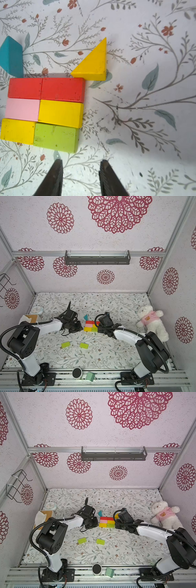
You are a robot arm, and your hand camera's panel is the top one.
How far should I advance the hand so its fingertips are level with the yellow block at (44, 114)? (in cm) -> approximately 7.3 centimeters
Report the horizontal and vertical correction that brings the gripper in line with the yellow block at (44, 114). (in cm) -> left: 5.2 centimeters and up: 0.1 centimeters
How far vertically does the teal triangle at (10, 57) sit from the gripper's forward line, in the gripper's own frame? (in cm) -> up: 6.5 centimeters
How far is it, along the gripper's heading, from the fingertips to the teal triangle at (10, 57)? (in cm) -> approximately 11.9 centimeters
L/R offset to the teal triangle at (10, 57) from the tips? (in cm) -> left: 10.8 centimeters
